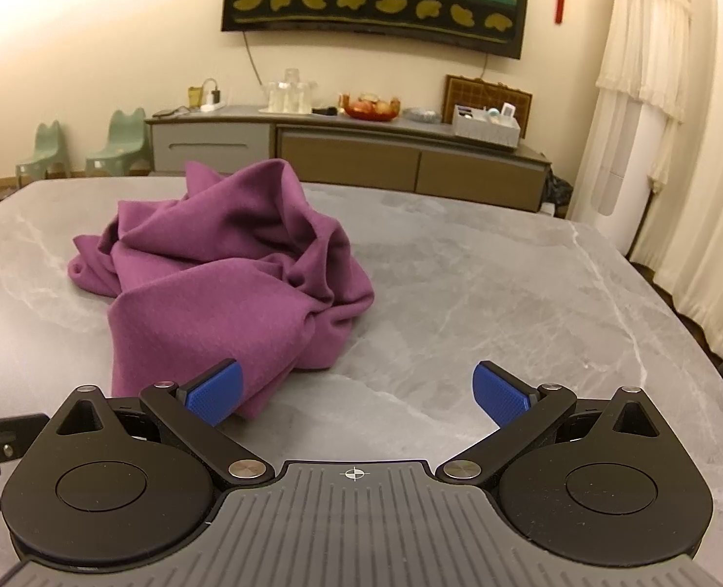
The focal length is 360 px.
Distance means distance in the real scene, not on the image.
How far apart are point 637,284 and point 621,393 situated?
22.53 inches

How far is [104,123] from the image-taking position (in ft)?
5.671

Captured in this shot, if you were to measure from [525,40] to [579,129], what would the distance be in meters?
0.607

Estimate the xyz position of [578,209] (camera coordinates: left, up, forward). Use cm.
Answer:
(-117.1, 44.8, 167.0)

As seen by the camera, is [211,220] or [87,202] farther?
[87,202]

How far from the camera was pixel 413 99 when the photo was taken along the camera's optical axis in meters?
1.702

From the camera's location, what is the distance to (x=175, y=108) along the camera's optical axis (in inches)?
67.12

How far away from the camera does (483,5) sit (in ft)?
4.171

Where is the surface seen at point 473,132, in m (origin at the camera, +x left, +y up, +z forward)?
(-0.489, 0.701, 1.417)

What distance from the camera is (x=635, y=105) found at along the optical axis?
3.840 feet

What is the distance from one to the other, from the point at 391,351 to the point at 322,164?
1.368 m

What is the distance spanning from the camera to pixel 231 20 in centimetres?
137.0

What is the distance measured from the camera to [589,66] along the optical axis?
144.1cm

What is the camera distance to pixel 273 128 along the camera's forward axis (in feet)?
4.792

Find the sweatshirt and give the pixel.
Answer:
[224, 276]

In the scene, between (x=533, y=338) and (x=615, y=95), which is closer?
(x=533, y=338)

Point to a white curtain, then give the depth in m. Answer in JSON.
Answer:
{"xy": [644, 96], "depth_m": 1.091}

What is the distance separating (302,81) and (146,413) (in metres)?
1.965
